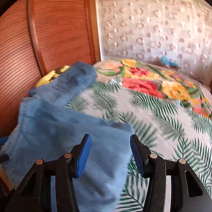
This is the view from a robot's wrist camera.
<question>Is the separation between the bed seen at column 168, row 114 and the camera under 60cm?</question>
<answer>yes</answer>
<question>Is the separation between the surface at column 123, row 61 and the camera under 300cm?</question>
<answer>yes</answer>
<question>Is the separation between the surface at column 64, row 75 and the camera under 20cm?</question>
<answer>no</answer>
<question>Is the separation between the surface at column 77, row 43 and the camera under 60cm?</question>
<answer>no</answer>
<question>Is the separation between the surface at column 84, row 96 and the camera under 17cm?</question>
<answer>no</answer>
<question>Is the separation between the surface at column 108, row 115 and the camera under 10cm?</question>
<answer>no</answer>
